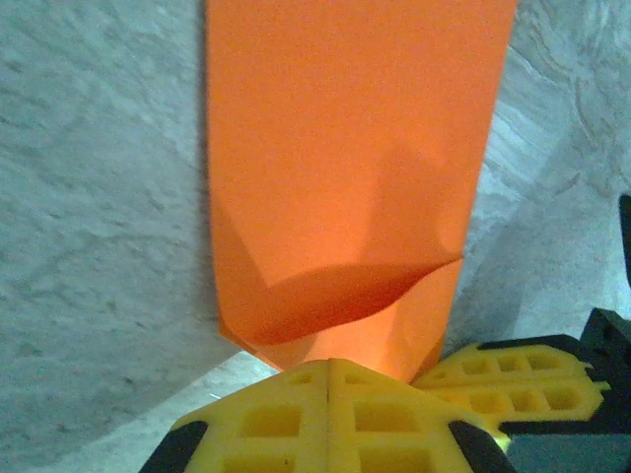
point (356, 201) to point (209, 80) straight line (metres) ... 0.049
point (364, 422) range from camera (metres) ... 0.072
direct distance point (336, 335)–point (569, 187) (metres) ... 0.151
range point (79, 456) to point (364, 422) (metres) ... 0.060
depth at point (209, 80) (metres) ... 0.073
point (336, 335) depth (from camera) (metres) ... 0.111
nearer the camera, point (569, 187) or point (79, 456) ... point (79, 456)
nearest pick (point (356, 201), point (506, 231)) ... point (356, 201)
